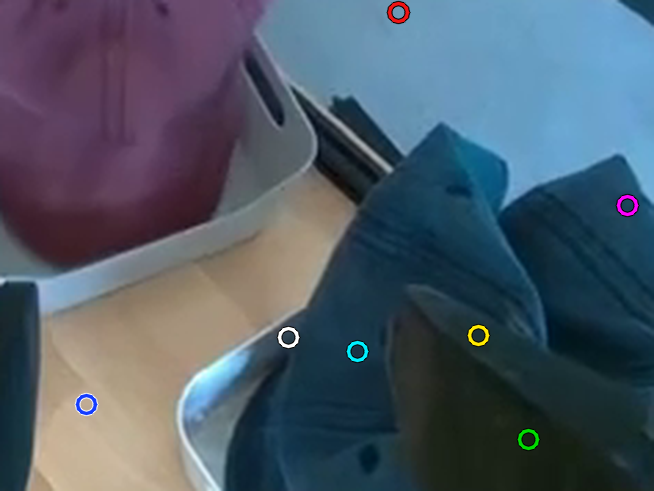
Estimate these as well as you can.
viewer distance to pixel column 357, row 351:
35.1 cm
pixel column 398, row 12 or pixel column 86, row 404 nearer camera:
pixel column 86, row 404
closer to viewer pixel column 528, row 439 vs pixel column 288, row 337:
pixel column 528, row 439
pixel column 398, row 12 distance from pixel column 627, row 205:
142.5 cm
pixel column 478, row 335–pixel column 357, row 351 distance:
25.4 cm
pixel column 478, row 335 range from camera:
10.0 cm
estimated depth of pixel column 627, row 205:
38.3 cm
